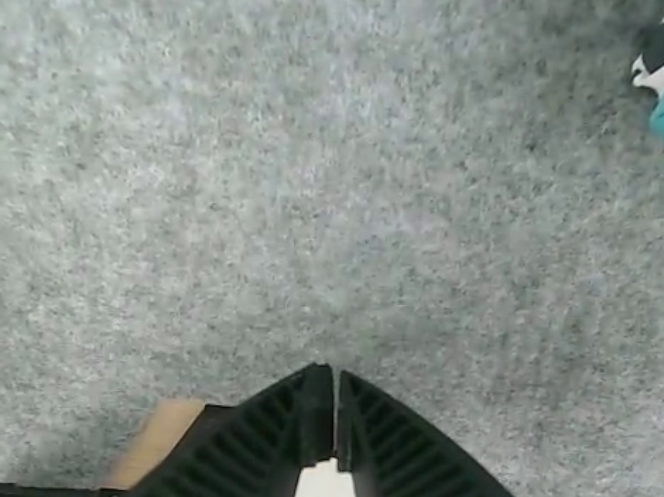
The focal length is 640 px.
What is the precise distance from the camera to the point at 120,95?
18.5 cm

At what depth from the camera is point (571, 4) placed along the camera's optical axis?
0.161 metres

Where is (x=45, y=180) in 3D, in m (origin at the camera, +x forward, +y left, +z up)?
(0.200, 0.086, 0.020)

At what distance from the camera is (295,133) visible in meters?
0.185

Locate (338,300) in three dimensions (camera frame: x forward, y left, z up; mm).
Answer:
(209, -2, -17)

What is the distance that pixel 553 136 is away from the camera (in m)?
0.177

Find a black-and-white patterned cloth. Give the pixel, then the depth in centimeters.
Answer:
(663, 58), 15.3 centimeters

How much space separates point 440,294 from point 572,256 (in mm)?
43

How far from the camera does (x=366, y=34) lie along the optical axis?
0.170 meters

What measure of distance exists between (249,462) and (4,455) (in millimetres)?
199

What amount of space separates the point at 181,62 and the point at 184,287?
0.236 ft

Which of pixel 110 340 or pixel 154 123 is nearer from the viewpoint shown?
pixel 154 123

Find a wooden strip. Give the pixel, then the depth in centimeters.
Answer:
(158, 436), 24.6 centimeters

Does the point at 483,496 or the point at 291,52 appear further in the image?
the point at 291,52

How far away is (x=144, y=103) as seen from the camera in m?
0.186

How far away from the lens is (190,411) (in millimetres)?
238

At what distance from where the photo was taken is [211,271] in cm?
20.9

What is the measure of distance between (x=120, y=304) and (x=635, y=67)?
0.563 feet

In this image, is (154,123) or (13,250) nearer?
(154,123)
